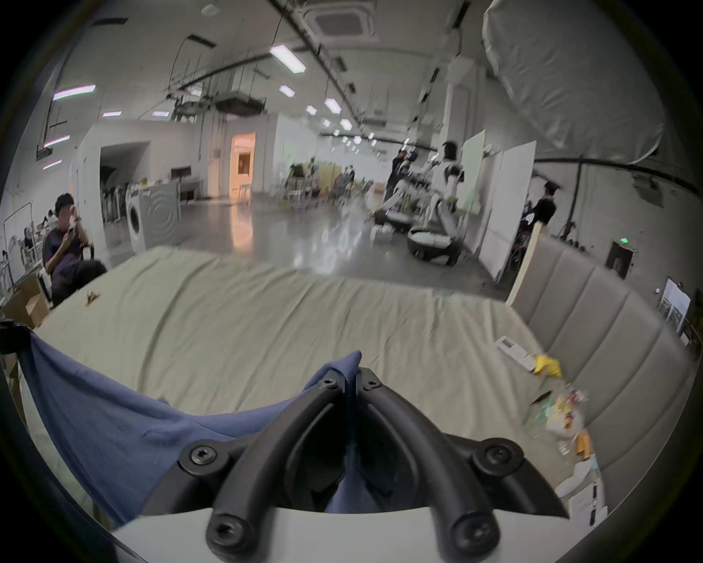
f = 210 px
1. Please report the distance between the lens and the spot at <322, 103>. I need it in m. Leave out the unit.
5.30
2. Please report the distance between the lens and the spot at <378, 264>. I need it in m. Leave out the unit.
2.31
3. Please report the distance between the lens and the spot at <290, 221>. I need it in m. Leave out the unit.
3.78
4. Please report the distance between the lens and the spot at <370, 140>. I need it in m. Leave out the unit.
5.74
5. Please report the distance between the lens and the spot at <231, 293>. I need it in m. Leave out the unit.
0.62
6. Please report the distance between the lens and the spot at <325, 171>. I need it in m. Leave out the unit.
5.98
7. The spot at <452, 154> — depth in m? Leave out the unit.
2.04
